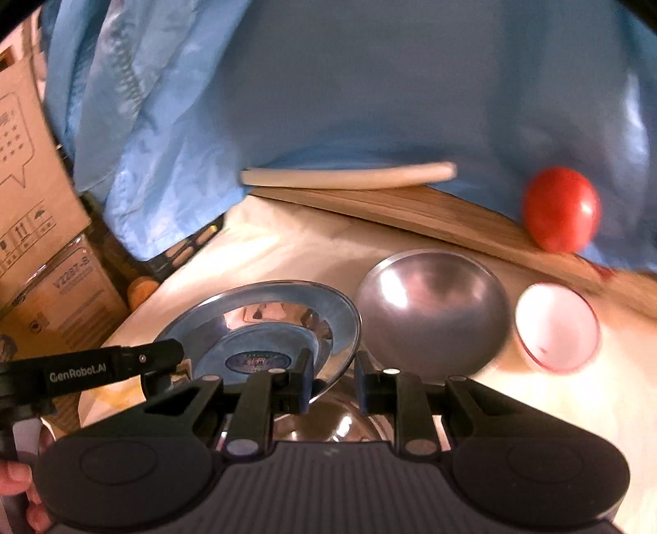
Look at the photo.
i need the depth for the point at (207, 209)
33.6 cm
What distance separates the point at (498, 318) from the camera?
21.5 cm
Range to the point at (348, 121)?
28.1 cm
how far away is the point at (284, 116) from the camera in this shot
28.5 cm
What's the depth of the point at (267, 519) in this frame?
3.6 cm
Which one is more in the foreground, the point at (189, 65) or the point at (437, 134)?
the point at (189, 65)
Quick check: how far is the point at (189, 65) from the point at (267, 519)?
26.5 cm
